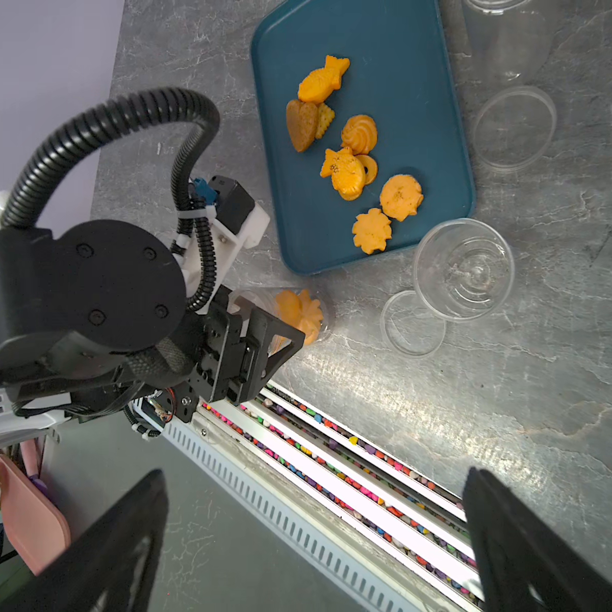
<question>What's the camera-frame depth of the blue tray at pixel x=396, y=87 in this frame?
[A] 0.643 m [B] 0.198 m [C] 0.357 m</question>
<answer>C</answer>
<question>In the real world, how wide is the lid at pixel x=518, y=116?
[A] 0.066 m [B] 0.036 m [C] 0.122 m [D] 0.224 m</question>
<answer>A</answer>
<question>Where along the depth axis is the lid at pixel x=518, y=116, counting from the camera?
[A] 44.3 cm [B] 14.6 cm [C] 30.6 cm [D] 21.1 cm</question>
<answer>C</answer>
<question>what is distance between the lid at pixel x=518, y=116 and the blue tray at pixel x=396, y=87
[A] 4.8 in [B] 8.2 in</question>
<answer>A</answer>
